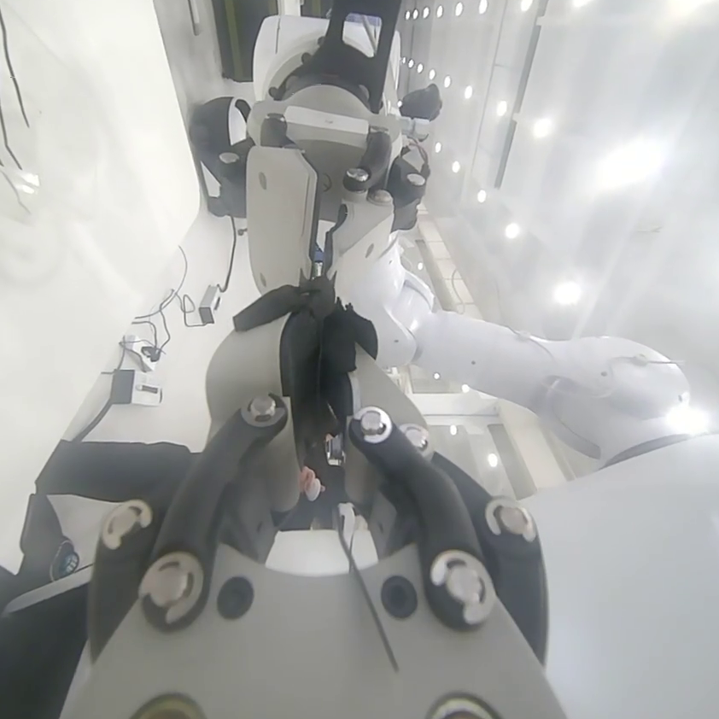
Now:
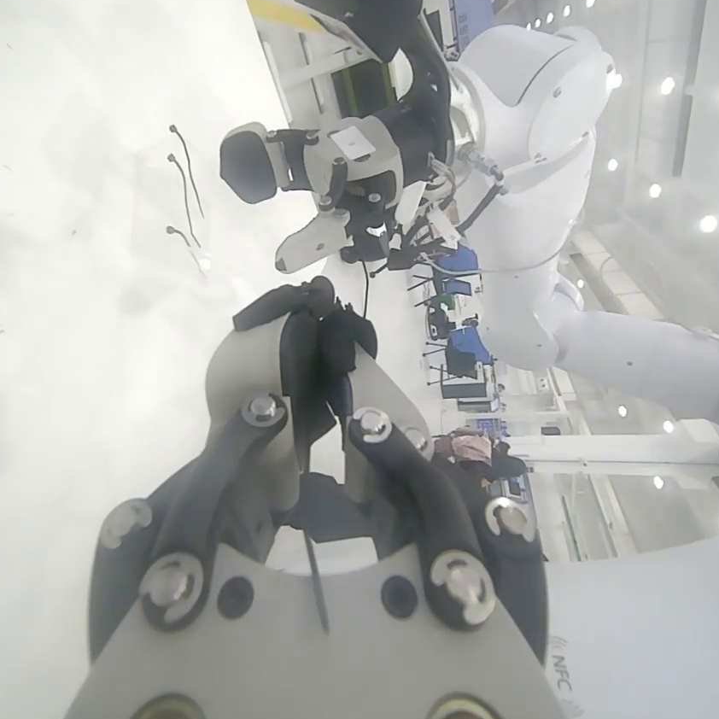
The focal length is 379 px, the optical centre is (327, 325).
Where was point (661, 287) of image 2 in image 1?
[475, 277]
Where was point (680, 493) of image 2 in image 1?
[466, 437]
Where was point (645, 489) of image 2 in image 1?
[444, 436]
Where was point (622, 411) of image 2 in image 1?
[436, 376]
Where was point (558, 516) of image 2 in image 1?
hidden
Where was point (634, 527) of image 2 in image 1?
hidden
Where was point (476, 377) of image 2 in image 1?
hidden
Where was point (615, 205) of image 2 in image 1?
[453, 202]
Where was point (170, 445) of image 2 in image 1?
out of view
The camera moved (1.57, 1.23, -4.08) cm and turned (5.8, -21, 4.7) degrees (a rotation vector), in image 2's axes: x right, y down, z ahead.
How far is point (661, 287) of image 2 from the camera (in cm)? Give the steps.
In image 1: (475, 277)
Lens distortion: small
Corrected for the turn = (475, 277) rotated by (-5.8, 21, -4.7) degrees = (665, 287)
Parallax in x = 665 - 661 = 4 px, too small to triangulate
Depth ≈ 458.9 cm
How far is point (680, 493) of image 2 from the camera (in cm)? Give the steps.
In image 1: (466, 437)
Lens distortion: small
Corrected for the turn = (466, 437) rotated by (-5.8, 21, -4.7) degrees = (684, 494)
Parallax in x = 684 - 680 = 4 px, too small to triangulate
Depth ≈ 405.1 cm
